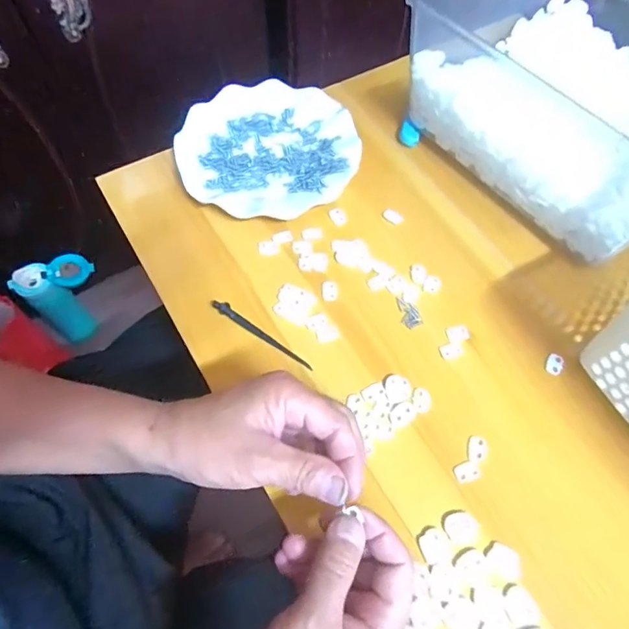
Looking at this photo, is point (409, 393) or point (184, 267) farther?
point (184, 267)

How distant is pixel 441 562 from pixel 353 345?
0.577 ft

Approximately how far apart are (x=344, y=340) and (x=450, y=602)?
20.6 centimetres

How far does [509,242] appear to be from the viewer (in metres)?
0.47

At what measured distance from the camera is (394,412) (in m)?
0.38

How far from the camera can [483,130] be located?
0.45 metres

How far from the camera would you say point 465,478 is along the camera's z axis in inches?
14.30

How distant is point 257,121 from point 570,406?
0.42 m

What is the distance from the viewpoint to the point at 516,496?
1.176ft

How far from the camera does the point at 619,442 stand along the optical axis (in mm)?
380

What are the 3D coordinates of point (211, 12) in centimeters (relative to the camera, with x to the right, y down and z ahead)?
(-15.6, -45.5, 72.1)

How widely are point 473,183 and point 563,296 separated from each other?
14.9cm

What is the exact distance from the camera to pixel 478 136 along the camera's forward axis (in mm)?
453

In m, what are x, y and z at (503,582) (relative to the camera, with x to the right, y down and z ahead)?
(0.131, 0.185, 0.331)

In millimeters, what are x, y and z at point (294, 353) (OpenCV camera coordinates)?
(-17, 33, 407)

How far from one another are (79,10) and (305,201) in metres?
0.39

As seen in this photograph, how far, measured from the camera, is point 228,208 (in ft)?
1.52

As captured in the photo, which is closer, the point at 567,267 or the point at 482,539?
the point at 482,539

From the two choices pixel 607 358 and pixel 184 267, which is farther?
pixel 184 267

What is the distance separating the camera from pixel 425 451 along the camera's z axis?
37.2 cm

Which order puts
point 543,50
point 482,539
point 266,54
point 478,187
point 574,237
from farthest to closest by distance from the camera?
point 266,54
point 543,50
point 478,187
point 574,237
point 482,539

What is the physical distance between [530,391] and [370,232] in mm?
202

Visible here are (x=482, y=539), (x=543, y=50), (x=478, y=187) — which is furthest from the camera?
(x=543, y=50)
